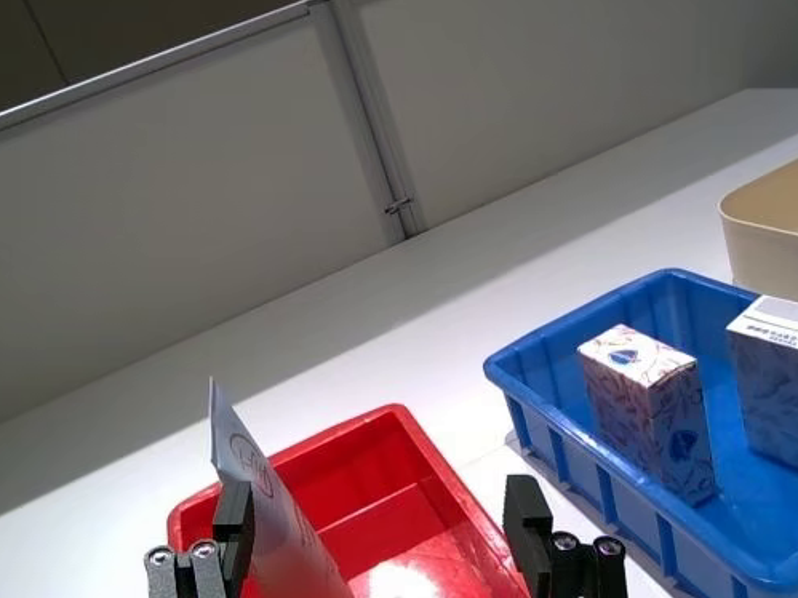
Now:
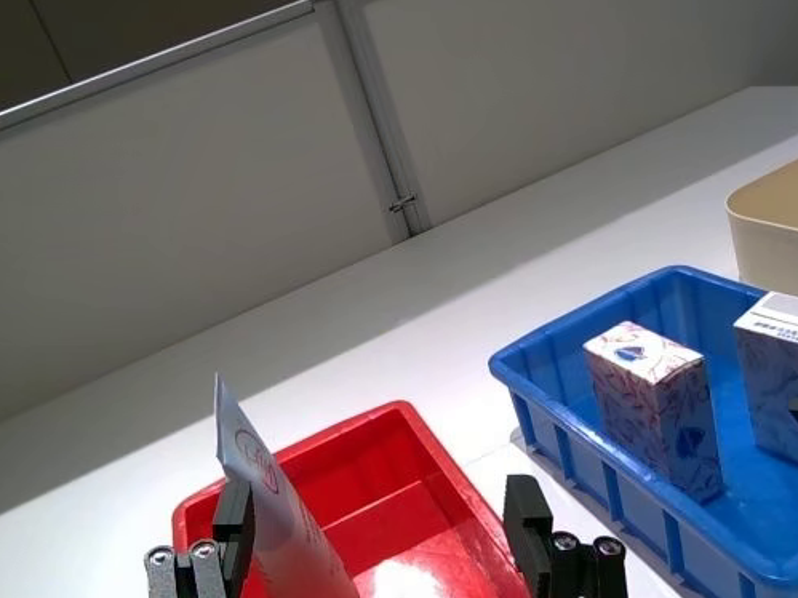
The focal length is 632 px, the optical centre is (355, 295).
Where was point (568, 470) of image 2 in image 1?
[562, 473]
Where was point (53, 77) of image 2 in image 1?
[50, 79]
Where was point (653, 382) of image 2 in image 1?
[646, 386]
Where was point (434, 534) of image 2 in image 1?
[429, 537]
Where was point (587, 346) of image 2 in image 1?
[581, 349]
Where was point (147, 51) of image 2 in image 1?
[145, 54]
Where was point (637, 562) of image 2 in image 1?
[632, 564]
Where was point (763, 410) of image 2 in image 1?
[756, 413]
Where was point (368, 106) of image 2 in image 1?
[364, 108]
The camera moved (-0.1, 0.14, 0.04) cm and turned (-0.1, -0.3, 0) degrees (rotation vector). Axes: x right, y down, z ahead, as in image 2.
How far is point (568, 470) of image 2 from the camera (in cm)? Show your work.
Match in image 1: (562, 473)
Lens distortion: small
With the camera's turn undone = (562, 473) rotated by (0.1, 0.3, 0) degrees = (566, 472)
Disparity in x = 566 − 568 = -2 px, too small to triangulate
Estimated depth ≈ 42.0 cm
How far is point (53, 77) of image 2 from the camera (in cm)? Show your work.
Match in image 1: (50, 79)
Lens distortion: small
With the camera's turn undone = (50, 79) rotated by (0.1, 0.3, 0) degrees = (54, 78)
Disparity in x = 54 − 53 = 1 px, too small to triangulate
Estimated depth ≈ 213.7 cm
